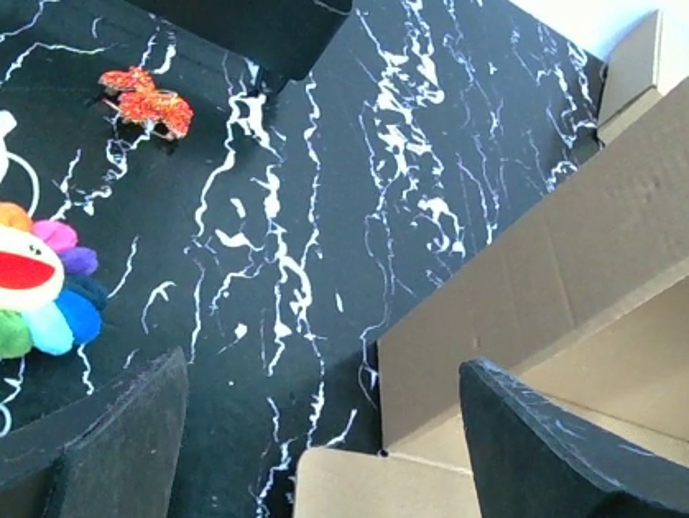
Is the spot at pixel x=581, y=4 more remote from the camera than the spot at pixel x=563, y=443? True or false?
true

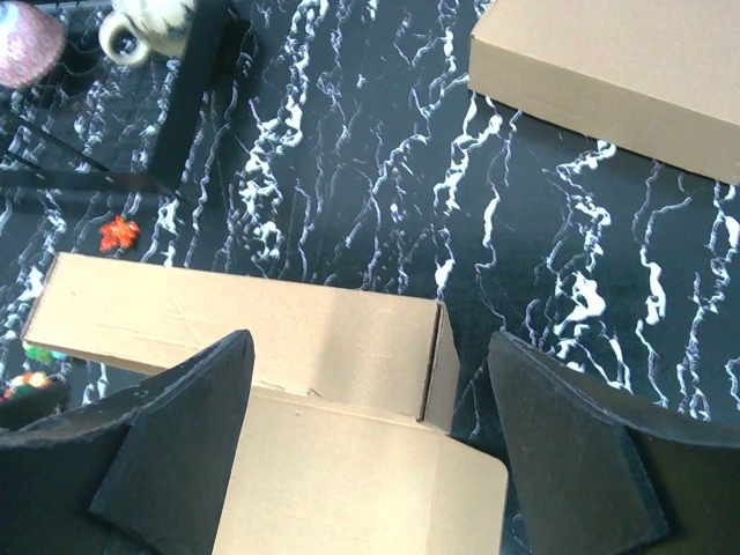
Is the spot at pixel x=304, y=241 more remote from the camera than the spot at pixel x=710, y=411? True or false?
true

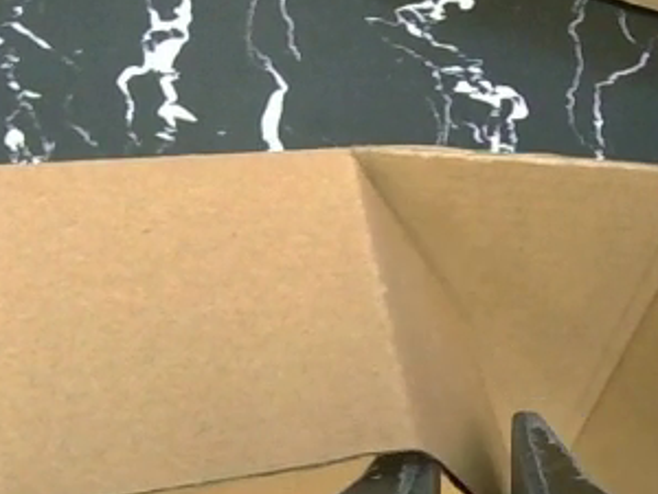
Is the spot at pixel x=145, y=115 more remote from the camera than the spot at pixel x=387, y=271? True or false?
true

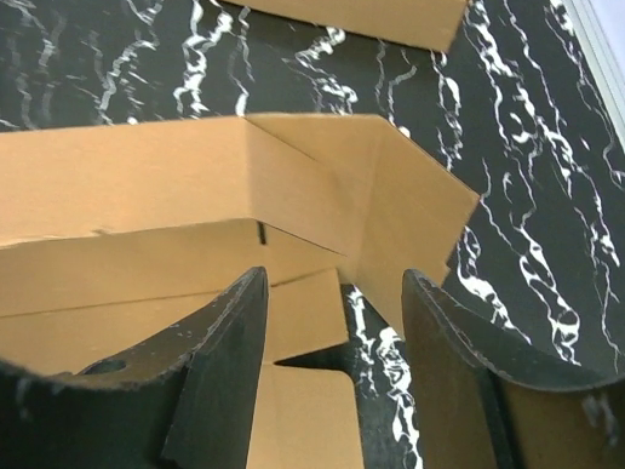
Is the spot at pixel x=217, y=458 more remote from the camera than the spot at pixel x=509, y=244? True or false?
false

